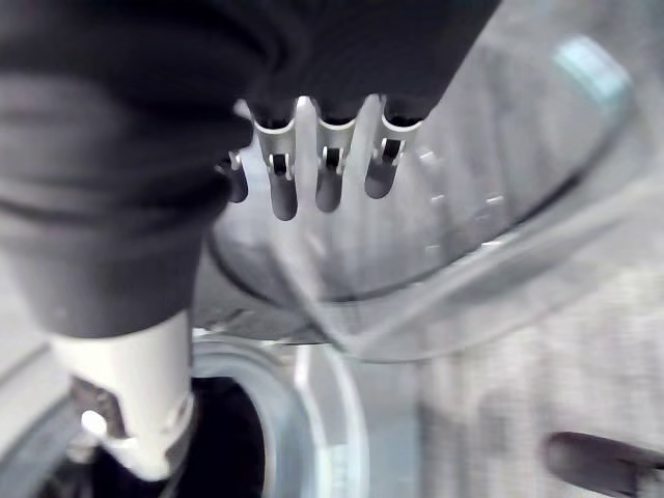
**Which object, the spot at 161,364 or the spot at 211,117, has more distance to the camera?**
spot at 161,364

